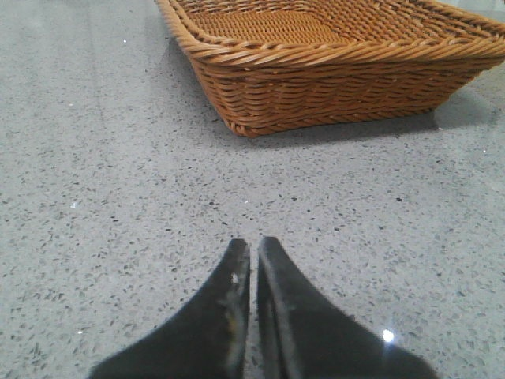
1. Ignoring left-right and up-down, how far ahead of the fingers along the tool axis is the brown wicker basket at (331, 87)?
14.2 cm
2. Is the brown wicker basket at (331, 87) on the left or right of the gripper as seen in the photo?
right
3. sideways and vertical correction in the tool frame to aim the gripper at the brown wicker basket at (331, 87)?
right 5.0 cm and up 3.8 cm
